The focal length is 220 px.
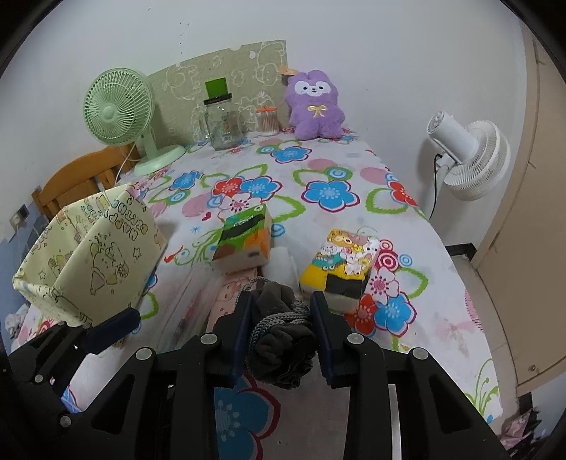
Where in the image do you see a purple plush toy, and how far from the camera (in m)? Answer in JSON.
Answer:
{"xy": [315, 106], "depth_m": 0.438}

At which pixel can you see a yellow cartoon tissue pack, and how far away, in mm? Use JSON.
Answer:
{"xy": [344, 267], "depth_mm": 174}

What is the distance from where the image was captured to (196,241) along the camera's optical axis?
258 millimetres

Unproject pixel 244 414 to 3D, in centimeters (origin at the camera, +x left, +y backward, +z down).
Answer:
(2.6, -11.8, 12.3)

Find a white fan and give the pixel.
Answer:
[466,159]

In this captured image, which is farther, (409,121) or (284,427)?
(409,121)

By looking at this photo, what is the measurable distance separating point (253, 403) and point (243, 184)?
12.22 inches

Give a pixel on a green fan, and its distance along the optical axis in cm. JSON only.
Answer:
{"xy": [120, 116], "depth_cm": 33.6}

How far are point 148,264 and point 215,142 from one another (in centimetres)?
38.6

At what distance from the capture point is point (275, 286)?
12.5cm

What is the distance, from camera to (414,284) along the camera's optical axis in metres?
0.177

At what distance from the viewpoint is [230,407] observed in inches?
4.83

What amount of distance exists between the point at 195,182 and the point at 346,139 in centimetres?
35.5

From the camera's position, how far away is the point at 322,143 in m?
0.449

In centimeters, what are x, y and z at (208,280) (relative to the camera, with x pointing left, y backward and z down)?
(7.5, -21.3, 3.9)

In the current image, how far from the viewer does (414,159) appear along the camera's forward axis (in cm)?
63.5

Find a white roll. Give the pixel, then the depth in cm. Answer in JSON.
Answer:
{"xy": [281, 263], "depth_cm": 19.7}

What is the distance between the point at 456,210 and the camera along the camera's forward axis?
0.788 meters

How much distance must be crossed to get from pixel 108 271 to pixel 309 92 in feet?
1.745

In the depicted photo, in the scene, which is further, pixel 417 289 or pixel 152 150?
pixel 152 150

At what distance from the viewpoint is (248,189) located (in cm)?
33.5

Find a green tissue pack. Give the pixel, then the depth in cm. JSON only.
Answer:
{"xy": [246, 235], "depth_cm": 20.3}

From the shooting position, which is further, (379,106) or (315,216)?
(379,106)
